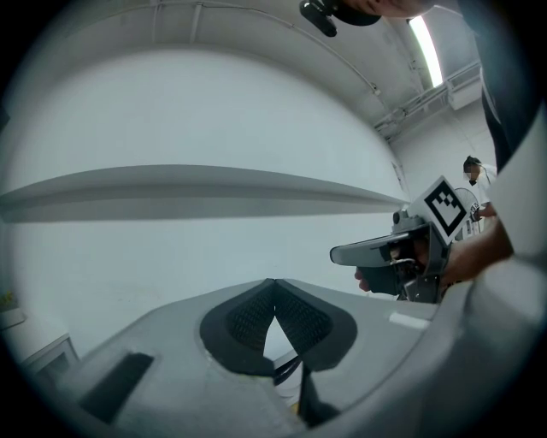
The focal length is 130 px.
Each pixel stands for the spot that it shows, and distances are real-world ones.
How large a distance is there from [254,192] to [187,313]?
0.587 meters

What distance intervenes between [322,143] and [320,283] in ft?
2.800

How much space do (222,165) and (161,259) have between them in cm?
41.8

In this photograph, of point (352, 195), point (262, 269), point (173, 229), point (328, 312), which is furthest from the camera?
point (352, 195)

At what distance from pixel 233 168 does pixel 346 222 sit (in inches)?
33.23

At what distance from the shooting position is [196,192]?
19.45 inches

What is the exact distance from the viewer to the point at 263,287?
9.1 centimetres

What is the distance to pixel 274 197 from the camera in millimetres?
657

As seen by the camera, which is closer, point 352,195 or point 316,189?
point 316,189

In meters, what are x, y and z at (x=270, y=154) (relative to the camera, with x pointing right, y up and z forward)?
(-0.017, 0.262, 0.511)

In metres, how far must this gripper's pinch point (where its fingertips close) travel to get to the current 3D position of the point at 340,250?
0.091

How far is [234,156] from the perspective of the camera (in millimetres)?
434

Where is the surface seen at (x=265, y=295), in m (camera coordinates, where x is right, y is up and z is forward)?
(-0.007, -0.060, 0.089)

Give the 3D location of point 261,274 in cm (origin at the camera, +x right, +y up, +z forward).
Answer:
(-5.9, -25.4, 54.0)

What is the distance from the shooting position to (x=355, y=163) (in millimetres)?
882

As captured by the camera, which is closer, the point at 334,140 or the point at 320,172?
the point at 320,172

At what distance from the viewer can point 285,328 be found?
0.087m

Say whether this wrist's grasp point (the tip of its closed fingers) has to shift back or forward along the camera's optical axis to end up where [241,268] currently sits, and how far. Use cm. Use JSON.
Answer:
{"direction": "forward", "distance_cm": 40.0}

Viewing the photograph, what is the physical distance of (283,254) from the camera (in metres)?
0.608

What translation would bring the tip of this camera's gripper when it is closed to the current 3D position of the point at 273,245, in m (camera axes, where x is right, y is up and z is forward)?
(-0.014, -0.080, 0.486)

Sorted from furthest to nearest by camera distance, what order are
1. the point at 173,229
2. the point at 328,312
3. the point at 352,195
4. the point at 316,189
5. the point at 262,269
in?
1. the point at 352,195
2. the point at 316,189
3. the point at 262,269
4. the point at 173,229
5. the point at 328,312

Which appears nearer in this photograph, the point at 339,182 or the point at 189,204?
the point at 189,204

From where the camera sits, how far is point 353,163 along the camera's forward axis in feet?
2.841

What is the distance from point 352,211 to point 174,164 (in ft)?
3.748

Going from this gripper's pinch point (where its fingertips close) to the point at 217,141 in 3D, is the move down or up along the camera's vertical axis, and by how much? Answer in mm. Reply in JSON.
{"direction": "up", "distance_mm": 331}

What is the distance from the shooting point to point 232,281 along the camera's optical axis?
0.480 m

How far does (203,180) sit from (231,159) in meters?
0.153
